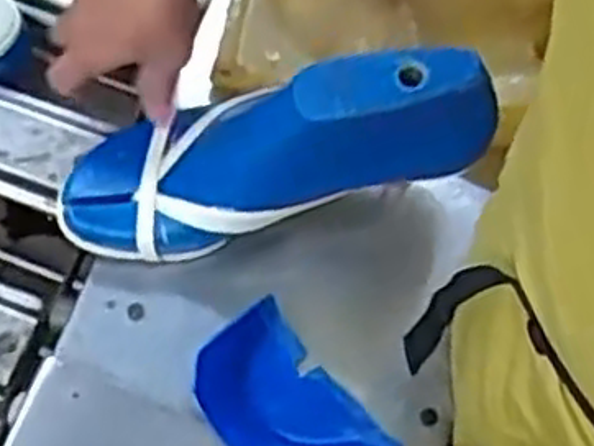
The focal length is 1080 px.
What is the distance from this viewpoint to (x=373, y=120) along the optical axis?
0.576 m

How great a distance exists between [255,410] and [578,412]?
0.190 m

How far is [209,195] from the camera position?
0.622 meters

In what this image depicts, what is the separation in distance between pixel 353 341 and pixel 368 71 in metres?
0.233

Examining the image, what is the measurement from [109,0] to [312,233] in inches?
8.96

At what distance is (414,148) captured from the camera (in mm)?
600

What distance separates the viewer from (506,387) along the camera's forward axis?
590 millimetres

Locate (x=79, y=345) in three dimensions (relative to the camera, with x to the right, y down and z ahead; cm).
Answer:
(-13.1, 7.3, 65.3)

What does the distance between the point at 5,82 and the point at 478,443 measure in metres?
0.402

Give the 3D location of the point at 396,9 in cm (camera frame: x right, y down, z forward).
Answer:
(6.9, -14.9, 74.7)

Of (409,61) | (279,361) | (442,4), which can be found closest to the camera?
(409,61)

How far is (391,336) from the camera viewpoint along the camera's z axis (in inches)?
29.25

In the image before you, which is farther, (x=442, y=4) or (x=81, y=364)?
(x=442, y=4)

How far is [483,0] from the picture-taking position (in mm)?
716

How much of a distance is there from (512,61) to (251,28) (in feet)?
0.581

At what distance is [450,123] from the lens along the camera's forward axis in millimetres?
586

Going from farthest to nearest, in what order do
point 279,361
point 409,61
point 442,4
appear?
1. point 442,4
2. point 279,361
3. point 409,61

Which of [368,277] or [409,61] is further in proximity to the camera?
[368,277]

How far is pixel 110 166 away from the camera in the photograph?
0.674m

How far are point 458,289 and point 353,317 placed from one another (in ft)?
0.580

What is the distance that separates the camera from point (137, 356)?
0.664m

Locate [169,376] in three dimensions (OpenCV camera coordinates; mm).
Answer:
(-78, 93, 666)
